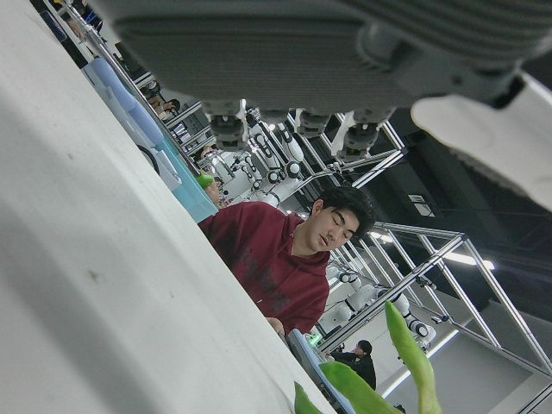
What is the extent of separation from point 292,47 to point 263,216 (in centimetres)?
134.0

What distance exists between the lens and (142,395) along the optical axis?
11.4 centimetres

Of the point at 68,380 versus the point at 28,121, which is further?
the point at 28,121

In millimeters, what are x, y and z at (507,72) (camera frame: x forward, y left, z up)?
(75, -44, 25)

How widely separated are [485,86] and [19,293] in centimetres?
11.3

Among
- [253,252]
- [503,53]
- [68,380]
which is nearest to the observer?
[503,53]

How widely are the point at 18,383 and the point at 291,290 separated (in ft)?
4.20

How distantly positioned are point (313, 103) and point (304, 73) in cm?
1.2

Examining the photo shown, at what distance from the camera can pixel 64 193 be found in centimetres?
16.3

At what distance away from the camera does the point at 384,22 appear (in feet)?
0.23

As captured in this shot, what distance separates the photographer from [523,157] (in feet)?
0.29

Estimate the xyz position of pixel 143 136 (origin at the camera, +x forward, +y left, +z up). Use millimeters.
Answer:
(633, 212, 109)

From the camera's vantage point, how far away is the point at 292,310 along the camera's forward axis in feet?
4.33

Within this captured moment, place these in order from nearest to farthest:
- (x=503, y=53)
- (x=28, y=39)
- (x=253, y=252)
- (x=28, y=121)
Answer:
(x=503, y=53) < (x=28, y=121) < (x=28, y=39) < (x=253, y=252)

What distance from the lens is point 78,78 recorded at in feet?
1.42

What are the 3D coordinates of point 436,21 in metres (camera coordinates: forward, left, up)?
(0.067, -0.027, 0.031)

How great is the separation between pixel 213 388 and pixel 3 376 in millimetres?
109

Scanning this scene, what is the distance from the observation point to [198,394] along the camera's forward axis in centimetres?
15.0

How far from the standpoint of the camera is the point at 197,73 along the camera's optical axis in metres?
0.09

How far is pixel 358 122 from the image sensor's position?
0.624 feet

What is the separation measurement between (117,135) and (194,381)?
335mm

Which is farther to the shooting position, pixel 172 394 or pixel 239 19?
pixel 172 394

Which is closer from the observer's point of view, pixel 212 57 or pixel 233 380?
pixel 212 57
